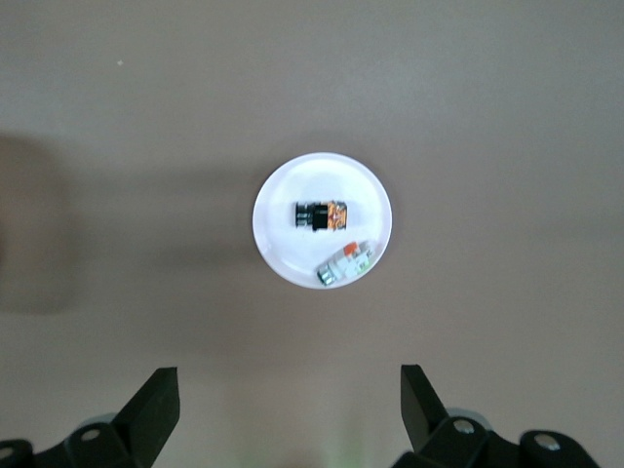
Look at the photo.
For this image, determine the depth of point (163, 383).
around 13.5 centimetres
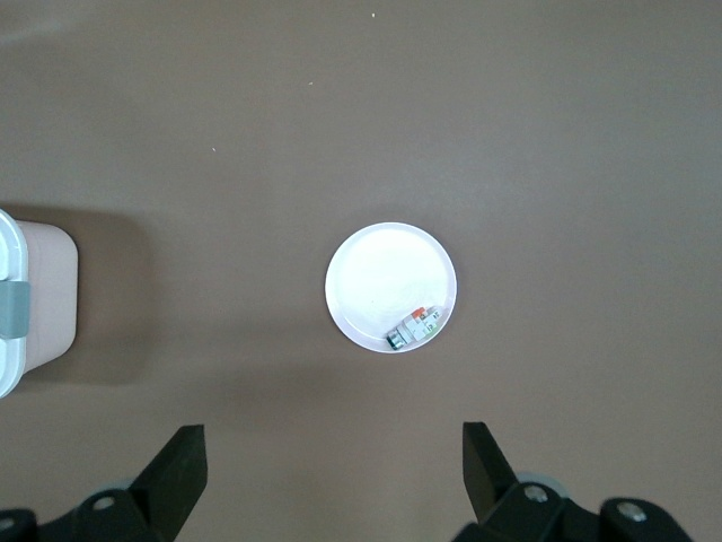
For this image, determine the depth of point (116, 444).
around 65.9 centimetres
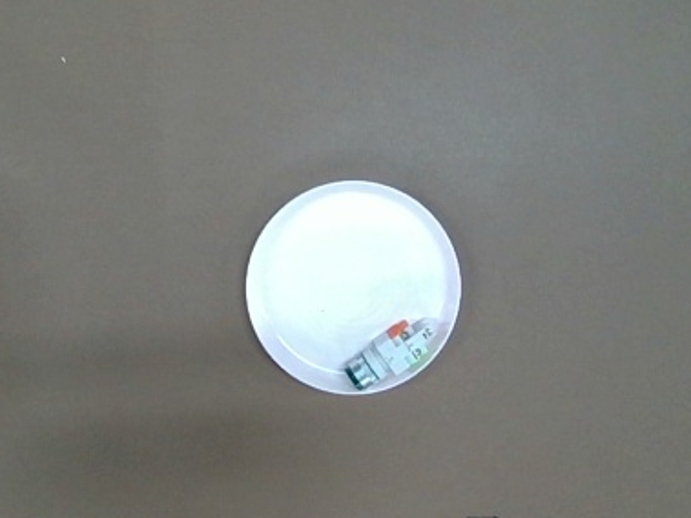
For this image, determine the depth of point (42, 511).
around 62.9 centimetres
